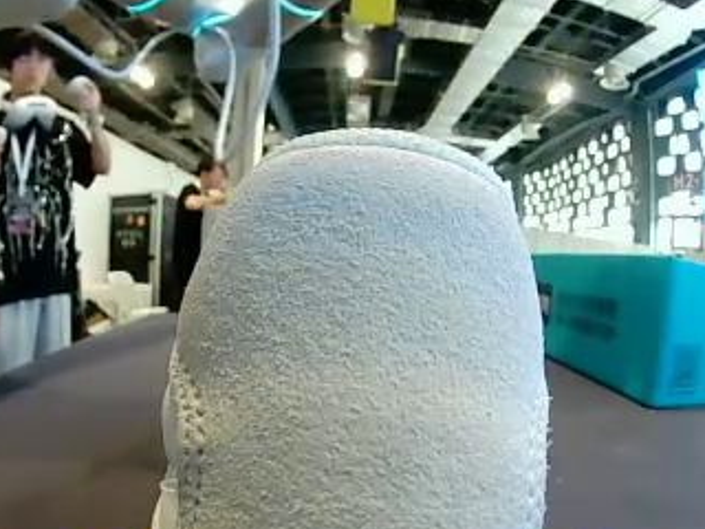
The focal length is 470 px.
Along the optical axis, what's the offset from the shoe @ column 353, row 417 to pixel column 626, row 42? Reply in plain English. Answer: Pixel column 626, row 42 is 4.58m farther back.
How far into the scene is pixel column 688, row 298, counting from the camera? Reply in plain English. Answer: I'd say 0.35m.
Is pixel column 507, row 155 nearer the camera than pixel column 285, row 333, or is it the reverse? Reply in plain English. Answer: Closer: pixel column 285, row 333
depth of pixel column 510, row 3
Reply in plain English. Answer: Roughly 4.13m from the viewpoint.
Tell me how far into the scene pixel column 560, row 322 sits, measured from the camera. Reply in plain English. Answer: Pixel column 560, row 322 sits about 0.55m away.
What's the 3D distance the shoe @ column 353, row 417 to pixel column 507, row 155? Reply in plain English. Answer: About 7.98m.
what is distance of pixel column 540, row 157 to the camera
Reply in plain English. Answer: Approximately 7.22m.
